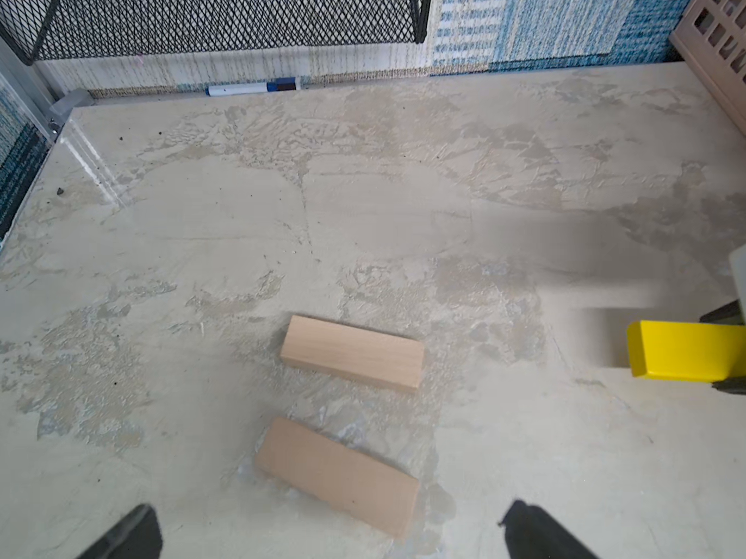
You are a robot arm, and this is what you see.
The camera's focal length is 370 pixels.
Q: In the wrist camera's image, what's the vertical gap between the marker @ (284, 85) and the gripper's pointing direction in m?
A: Around 0.120m up, I think.
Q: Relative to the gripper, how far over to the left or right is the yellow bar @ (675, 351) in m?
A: Close to 0.184m right.
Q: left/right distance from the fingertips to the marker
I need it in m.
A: Estimate: 0.067m left.
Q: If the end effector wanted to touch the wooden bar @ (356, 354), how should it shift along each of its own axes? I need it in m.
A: The gripper should go 0.007m right, 0.039m down and 0.139m forward.
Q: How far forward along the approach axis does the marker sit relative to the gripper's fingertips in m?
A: Close to 0.402m.
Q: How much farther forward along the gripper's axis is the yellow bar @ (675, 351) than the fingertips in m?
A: 0.111m.
